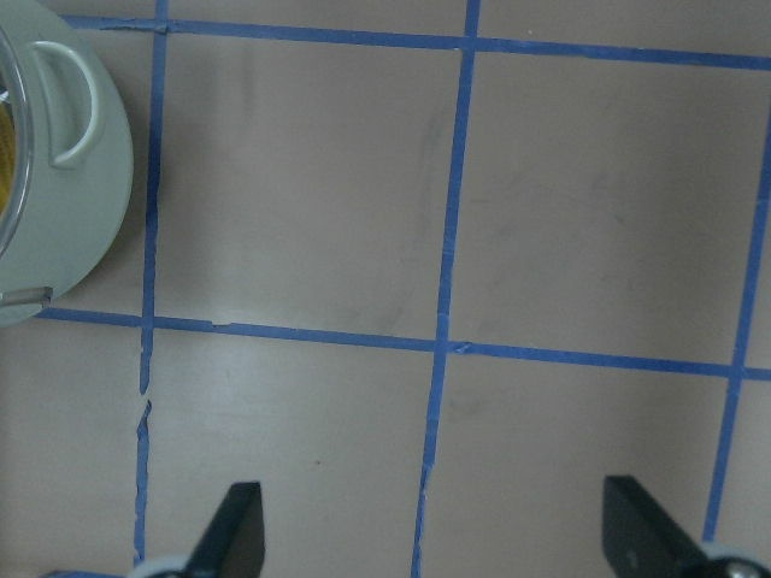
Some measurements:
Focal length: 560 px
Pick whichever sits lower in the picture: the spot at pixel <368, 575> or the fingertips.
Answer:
The spot at pixel <368, 575> is lower in the picture.
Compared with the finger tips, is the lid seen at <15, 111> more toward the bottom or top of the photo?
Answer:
The lid seen at <15, 111> is nearer the top of the photo than the finger tips.
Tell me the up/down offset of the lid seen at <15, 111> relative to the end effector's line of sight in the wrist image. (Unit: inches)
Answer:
Move 5.7 inches up.
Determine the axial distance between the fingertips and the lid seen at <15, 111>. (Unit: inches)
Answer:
The lid seen at <15, 111> is 7.2 inches ahead.
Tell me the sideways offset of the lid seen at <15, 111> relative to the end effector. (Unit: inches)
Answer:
Looks like 9.3 inches to the left.
